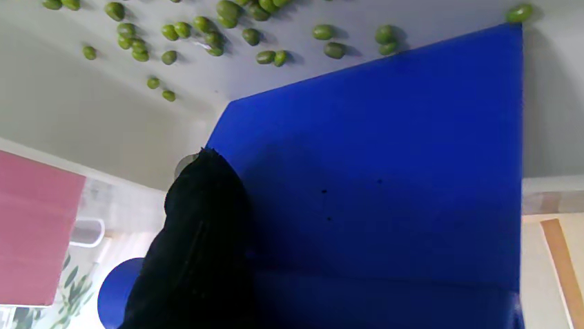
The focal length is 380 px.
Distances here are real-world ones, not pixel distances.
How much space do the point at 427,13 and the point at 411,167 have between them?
0.149ft

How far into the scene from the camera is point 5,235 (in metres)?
0.16

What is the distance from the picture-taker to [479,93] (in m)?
0.09

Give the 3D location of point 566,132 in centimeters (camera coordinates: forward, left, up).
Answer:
(10.3, -7.5, 0.9)

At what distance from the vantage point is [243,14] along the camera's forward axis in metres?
0.12

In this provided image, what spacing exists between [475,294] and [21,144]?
0.16 meters

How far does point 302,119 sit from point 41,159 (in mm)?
109

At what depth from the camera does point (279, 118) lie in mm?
131

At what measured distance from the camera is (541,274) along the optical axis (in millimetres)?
267

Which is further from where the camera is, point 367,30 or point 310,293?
point 367,30

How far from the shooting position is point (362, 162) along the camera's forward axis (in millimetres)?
99

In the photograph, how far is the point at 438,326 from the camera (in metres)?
0.07

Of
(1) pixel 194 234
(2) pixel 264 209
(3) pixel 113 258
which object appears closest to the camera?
(1) pixel 194 234

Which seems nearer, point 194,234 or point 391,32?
point 194,234

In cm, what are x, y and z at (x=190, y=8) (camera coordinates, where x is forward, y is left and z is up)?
(11.9, 3.1, 4.7)

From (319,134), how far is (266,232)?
0.111 ft

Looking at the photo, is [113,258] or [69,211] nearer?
[69,211]

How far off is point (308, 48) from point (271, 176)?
44mm

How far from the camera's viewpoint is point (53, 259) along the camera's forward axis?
172 mm

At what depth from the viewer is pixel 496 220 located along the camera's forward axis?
0.07m

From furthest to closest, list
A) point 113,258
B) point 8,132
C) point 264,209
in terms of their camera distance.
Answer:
1. point 113,258
2. point 8,132
3. point 264,209

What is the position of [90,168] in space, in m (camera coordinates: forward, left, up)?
(0.160, 0.086, -0.002)

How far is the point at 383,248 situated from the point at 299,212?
0.087ft
